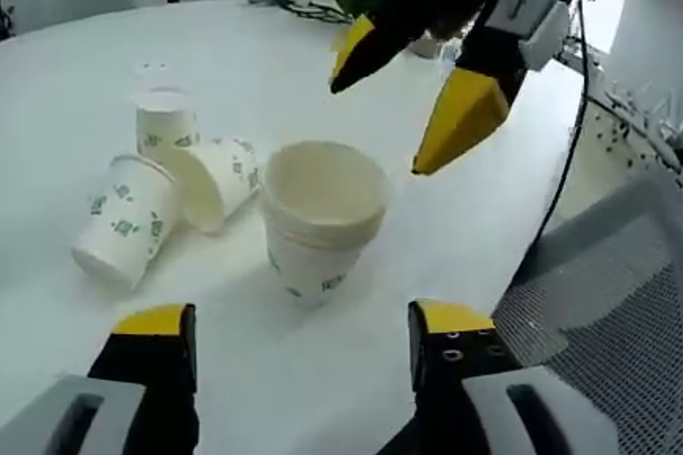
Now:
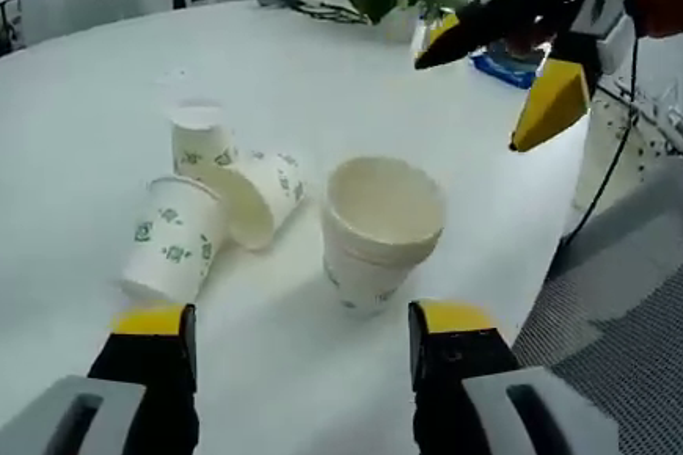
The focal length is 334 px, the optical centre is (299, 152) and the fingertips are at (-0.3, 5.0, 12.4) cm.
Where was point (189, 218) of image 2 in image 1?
[141, 196]
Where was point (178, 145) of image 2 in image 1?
[141, 128]
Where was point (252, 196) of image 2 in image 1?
[203, 179]
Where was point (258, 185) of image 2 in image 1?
[209, 168]
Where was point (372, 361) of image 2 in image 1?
[323, 351]
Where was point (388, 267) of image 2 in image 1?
[327, 251]
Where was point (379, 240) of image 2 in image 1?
[307, 221]
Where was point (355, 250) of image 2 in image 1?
[290, 232]
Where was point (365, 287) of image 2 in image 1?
[308, 274]
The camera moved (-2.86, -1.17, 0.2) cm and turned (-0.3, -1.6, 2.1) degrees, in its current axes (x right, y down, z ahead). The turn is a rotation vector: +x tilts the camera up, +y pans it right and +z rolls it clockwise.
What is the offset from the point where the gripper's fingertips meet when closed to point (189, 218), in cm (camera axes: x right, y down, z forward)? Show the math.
Same point in image 1: (141, 196)
Lens distortion: too large to triangulate
Depth by eye: about 21.3 cm
Right of the camera: about -7.4 cm
Down from the camera: about 4.5 cm
From the fingertips = (right, down, depth) - fingertips = (-7.4, 4.5, 21.3) - (-0.3, 5.0, 12.4) = (-7.1, -0.5, 8.9) cm
Between the fingers? no
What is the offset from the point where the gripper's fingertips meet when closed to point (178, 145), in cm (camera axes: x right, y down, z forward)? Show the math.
Same point in image 1: (141, 128)
Lens distortion: too large to triangulate
Depth by eye: about 27.3 cm
Right of the camera: about -10.4 cm
Down from the camera: about -0.7 cm
From the fingertips = (right, down, depth) - fingertips = (-10.4, -0.7, 27.3) - (-0.3, 5.0, 12.4) = (-10.1, -5.7, 14.9) cm
Between the fingers? no
